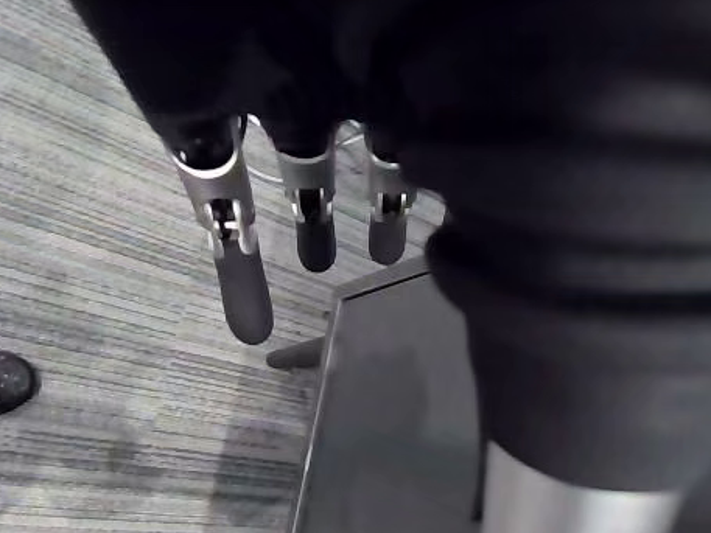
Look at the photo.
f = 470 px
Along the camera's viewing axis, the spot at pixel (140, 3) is 7.9 cm out.
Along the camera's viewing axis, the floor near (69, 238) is 55.4 cm out.
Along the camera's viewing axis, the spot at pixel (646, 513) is 6.7 cm out.
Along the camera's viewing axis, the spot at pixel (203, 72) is 9.3 cm out.
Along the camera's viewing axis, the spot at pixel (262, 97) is 10.2 cm out.
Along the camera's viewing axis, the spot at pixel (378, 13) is 6.8 cm out.
